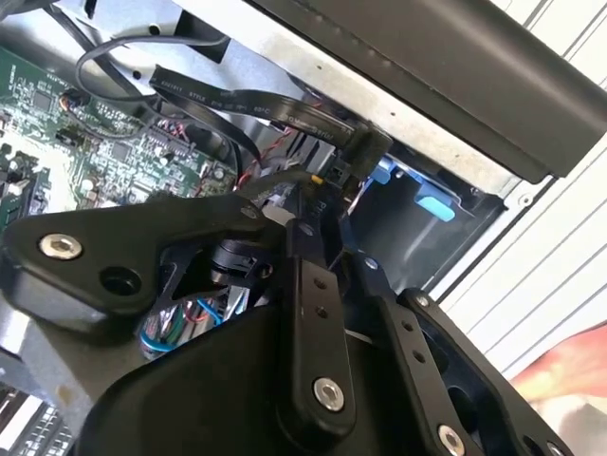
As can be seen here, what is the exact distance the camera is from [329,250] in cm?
13.7

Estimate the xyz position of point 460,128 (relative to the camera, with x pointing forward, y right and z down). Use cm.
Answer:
(12.6, 5.3, -3.3)

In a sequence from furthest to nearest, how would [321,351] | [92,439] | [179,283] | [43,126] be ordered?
[43,126], [179,283], [321,351], [92,439]

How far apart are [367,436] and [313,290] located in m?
0.03

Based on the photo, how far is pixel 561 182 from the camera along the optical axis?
1.022 ft

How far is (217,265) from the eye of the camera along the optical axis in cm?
10.7

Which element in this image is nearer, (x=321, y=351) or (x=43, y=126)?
(x=321, y=351)

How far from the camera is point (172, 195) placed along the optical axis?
294 millimetres

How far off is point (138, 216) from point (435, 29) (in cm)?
10.0

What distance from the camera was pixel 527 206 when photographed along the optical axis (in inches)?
5.49

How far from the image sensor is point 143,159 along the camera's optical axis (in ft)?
0.93

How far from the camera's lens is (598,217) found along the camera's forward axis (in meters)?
0.33

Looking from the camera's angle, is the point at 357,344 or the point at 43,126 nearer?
the point at 357,344

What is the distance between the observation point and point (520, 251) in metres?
0.34

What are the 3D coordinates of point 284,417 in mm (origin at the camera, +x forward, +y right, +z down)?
(64, -3, 33)

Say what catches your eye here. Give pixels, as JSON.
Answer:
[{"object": "flat black cable", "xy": [247, 94]}]

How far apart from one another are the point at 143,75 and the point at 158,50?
0.333ft
